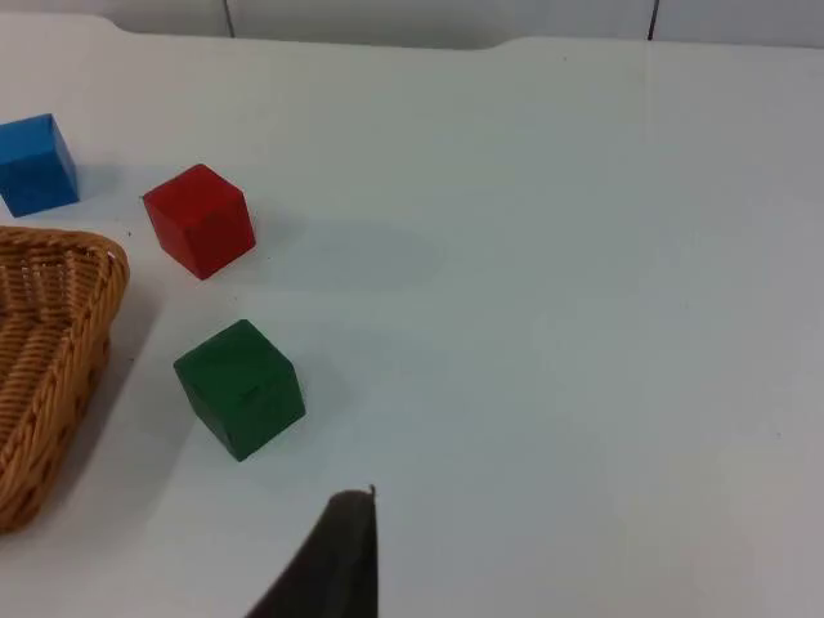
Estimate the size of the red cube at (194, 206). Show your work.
True size: about 6.8 cm
Edge pixels: (177, 175), (227, 264)
Apparent size = sqrt((227 - 177)^2 + (264 - 175)^2) = 102 px
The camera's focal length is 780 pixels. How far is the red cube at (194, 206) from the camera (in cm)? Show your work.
Distance = focal length * true size / apparent size = 780 * 6.8 / 102 = 52.0 cm
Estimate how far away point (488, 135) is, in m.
0.636
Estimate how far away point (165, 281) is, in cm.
54.3
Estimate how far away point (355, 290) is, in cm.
53.0
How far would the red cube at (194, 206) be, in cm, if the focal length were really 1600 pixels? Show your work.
Distance = focal length * true size / apparent size = 1600 * 6.8 / 102 = 106.7 cm
